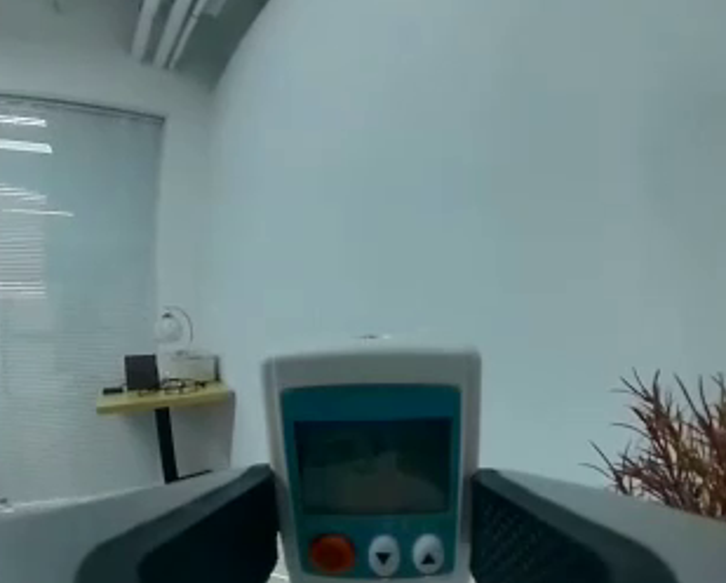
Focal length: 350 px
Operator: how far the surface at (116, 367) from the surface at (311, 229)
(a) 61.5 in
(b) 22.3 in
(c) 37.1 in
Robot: (a)
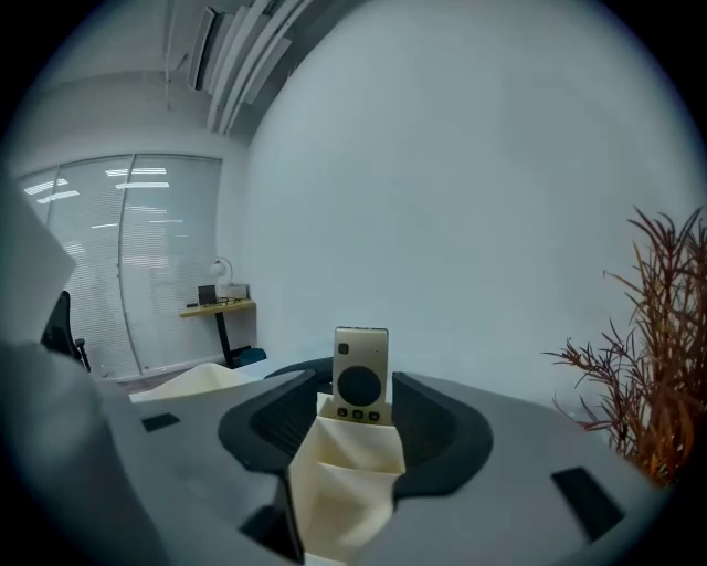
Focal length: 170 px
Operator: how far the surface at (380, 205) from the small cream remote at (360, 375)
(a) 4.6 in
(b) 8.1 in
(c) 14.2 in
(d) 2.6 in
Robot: (c)
